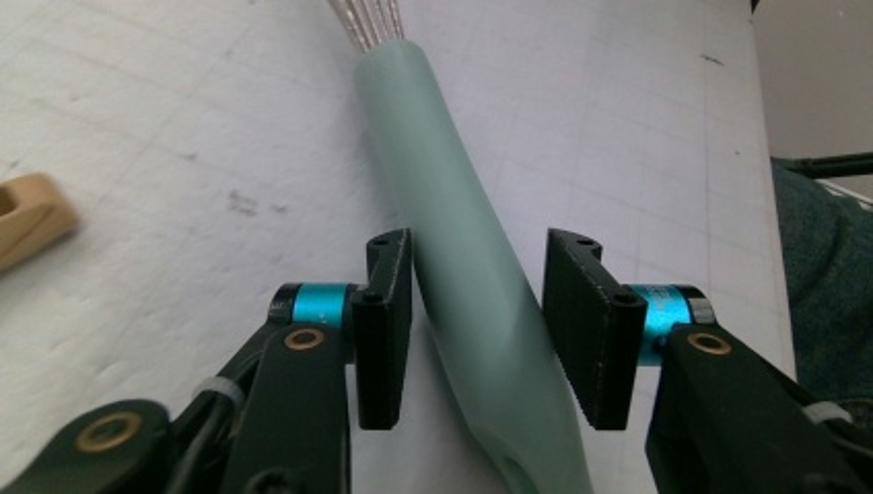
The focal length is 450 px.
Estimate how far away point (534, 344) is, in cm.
8.7
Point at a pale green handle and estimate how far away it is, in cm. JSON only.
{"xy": [507, 379], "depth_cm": 8.3}
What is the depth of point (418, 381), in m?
0.107
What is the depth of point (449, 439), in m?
0.102
